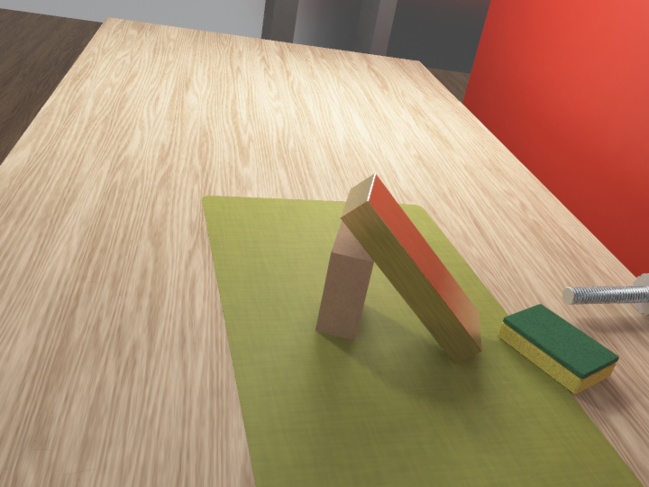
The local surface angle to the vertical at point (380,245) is 0 deg.
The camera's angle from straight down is 61 deg.
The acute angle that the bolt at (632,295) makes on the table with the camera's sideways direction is 15 deg.
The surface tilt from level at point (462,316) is 43 deg.
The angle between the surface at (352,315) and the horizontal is 90 deg.
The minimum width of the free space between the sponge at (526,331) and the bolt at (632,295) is 4.4 cm.
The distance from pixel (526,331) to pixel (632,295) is 17.9 cm.
